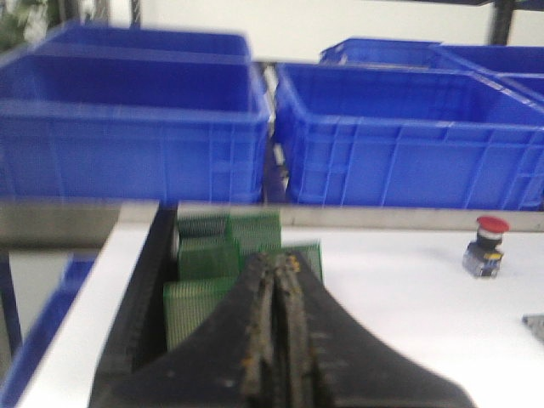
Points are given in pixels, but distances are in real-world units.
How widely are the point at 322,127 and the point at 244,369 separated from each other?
0.53 m

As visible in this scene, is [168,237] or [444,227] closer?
[168,237]

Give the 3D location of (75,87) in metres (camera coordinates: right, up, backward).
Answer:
(-0.381, 0.189, -0.811)

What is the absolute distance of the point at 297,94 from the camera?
2.827 feet

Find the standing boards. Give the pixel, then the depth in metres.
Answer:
(208,260), 0.399 metres

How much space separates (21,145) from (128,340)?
385 millimetres

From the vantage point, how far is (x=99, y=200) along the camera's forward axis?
0.60m

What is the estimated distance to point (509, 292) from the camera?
520mm

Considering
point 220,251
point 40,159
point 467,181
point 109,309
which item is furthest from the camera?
point 467,181

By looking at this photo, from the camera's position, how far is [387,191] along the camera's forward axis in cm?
64.6

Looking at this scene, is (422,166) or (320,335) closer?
(320,335)

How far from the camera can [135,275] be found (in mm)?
343

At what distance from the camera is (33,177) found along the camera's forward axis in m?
0.57

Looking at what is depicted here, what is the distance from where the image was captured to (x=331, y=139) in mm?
586

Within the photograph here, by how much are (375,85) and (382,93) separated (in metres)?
0.03

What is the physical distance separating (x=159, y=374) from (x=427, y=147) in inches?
24.01

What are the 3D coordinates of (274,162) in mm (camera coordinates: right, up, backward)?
(4, 43, -792)

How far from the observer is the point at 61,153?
55.5 centimetres
